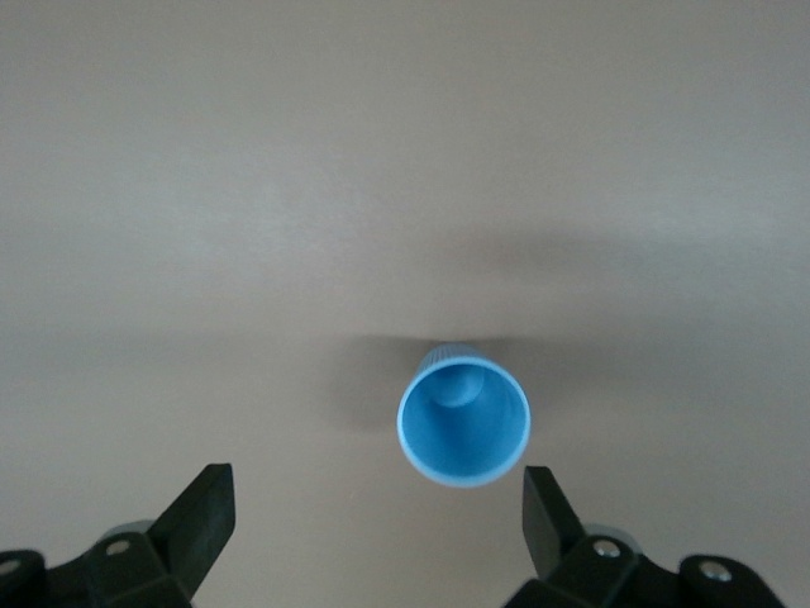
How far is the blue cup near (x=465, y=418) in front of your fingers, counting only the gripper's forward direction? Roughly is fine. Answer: Around 23 centimetres forward.
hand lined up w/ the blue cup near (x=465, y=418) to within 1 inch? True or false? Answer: False
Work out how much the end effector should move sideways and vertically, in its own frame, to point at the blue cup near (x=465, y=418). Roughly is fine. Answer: It's 6 centimetres right and 5 centimetres down in the gripper's frame.
